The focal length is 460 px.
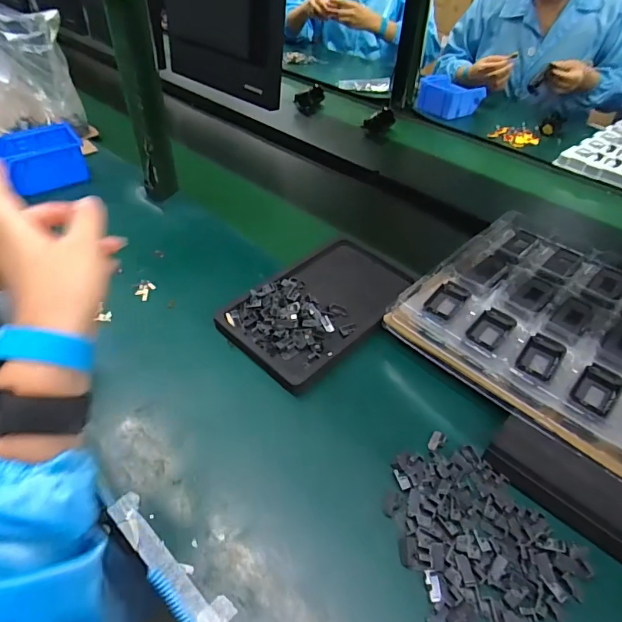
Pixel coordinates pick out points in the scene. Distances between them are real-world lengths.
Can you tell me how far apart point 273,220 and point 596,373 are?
0.493m

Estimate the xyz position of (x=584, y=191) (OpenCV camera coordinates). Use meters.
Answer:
(0.577, -0.252, 0.962)

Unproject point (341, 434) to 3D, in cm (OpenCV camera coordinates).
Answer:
(3.2, 13.1, 48.0)

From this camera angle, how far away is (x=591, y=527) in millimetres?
394

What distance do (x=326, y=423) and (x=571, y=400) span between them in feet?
0.794

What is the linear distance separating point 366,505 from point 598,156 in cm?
94.0

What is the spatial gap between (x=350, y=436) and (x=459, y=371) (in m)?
0.138

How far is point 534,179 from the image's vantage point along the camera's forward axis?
1.065 meters

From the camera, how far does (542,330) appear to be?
50.9cm

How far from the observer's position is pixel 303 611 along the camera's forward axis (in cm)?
37.0

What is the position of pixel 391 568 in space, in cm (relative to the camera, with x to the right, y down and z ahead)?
(6.9, 22.0, 38.9)

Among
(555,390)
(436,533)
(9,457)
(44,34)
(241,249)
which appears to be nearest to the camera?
(9,457)

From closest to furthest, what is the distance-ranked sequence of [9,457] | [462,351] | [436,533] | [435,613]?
1. [9,457]
2. [435,613]
3. [436,533]
4. [462,351]

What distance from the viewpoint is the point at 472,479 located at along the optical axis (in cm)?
43.4

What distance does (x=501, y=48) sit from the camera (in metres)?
1.277

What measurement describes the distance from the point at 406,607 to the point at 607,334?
1.201 feet

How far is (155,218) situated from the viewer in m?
0.737

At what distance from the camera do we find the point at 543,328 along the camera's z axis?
1.675ft

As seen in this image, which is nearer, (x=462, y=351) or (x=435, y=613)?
(x=435, y=613)

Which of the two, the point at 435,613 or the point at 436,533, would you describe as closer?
the point at 435,613

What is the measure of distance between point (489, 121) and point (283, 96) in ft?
2.093

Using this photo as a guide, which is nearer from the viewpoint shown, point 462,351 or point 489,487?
point 489,487

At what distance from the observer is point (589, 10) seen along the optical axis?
1156mm
